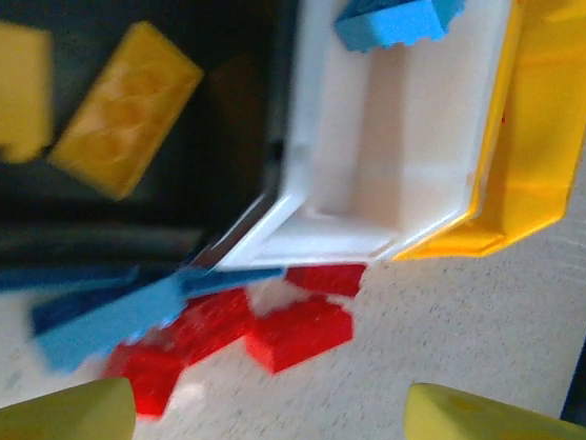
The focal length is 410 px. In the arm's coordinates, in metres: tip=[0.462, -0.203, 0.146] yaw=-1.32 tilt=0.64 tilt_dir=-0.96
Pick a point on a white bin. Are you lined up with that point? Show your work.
White bin: at (390, 179)
Going straight down, the gripper lands at: (126, 274)
Error right in the picture ≈ 0.156 m
Error up in the picture ≈ 0.035 m
Picture right, in the arm's axes = (cos(yaw), sin(yaw)) = (cos(-1.32), sin(-1.32)) = (0.248, -0.969)
Picture up, in the arm's axes = (-sin(yaw), cos(yaw)) = (0.969, 0.248)
Move = error right × picture right + error up × picture up = 0.156 × (0.248, -0.969) + 0.035 × (0.969, 0.248) = (0.073, -0.142) m
New position = tip + move = (0.462, -0.203) + (0.073, -0.142) = (0.535, -0.345) m
Length of the move = √(0.073² + (-0.142)²) = 0.160 m
Lined up (within 0.02 m)? 0.160 ≥ 0.02, so no
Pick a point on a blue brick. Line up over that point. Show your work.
Blue brick: at (396, 21)
Going straight down, the gripper lands at: (126, 274)
Error right in the picture ≈ 0.138 m
Error up in the picture ≈ 0.117 m
Picture right, in the arm's axes = (cos(yaw), sin(yaw)) = (cos(-1.32), sin(-1.32)) = (0.248, -0.969)
Picture up, in the arm's axes = (-sin(yaw), cos(yaw)) = (0.969, 0.248)
Move = error right × picture right + error up × picture up = 0.138 × (0.248, -0.969) + 0.117 × (0.969, 0.248) = (0.148, -0.105) m
New position = tip + move = (0.462, -0.203) + (0.148, -0.105) = (0.610, -0.308) m
Length of the move = √(0.148² + (-0.105)²) = 0.181 m
Lined up before the move (within 0.02 m)? 0.181 ≥ 0.02, so no
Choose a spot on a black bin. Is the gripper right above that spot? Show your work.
Black bin: at (233, 127)
Going straight down, the gripper lands at: (126, 274)
Error right in the picture ≈ 0.038 m
Error up in the picture ≈ 0.063 m
Picture right, in the arm's axes = (cos(yaw), sin(yaw)) = (cos(-1.32), sin(-1.32)) = (0.248, -0.969)
Picture up, in the arm's axes = (-sin(yaw), cos(yaw)) = (0.969, 0.248)
Move = error right × picture right + error up × picture up = 0.038 × (0.248, -0.969) + 0.063 × (0.969, 0.248) = (0.070, -0.021) m
New position = tip + move = (0.462, -0.203) + (0.070, -0.021) = (0.532, -0.224) m
Length of the move = √(0.070² + (-0.021)²) = 0.073 m
Lined up (within 0.02 m)? 0.073 ≥ 0.02, so no
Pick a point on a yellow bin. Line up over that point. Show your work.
Yellow bin: at (546, 127)
Going straight down, the gripper lands at: (126, 274)
Error right in the picture ≈ 0.281 m
Error up in the picture ≈ 0.067 m
Picture right, in the arm's axes = (cos(yaw), sin(yaw)) = (cos(-1.32), sin(-1.32)) = (0.248, -0.969)
Picture up, in the arm's axes = (-sin(yaw), cos(yaw)) = (0.969, 0.248)
Move = error right × picture right + error up × picture up = 0.281 × (0.248, -0.969) + 0.067 × (0.969, 0.248) = (0.135, -0.256) m
New position = tip + move = (0.462, -0.203) + (0.135, -0.256) = (0.597, -0.459) m
Length of the move = √(0.135² + (-0.256)²) = 0.289 m
Lined up before the move (within 0.02 m)? 0.289 ≥ 0.02, so no
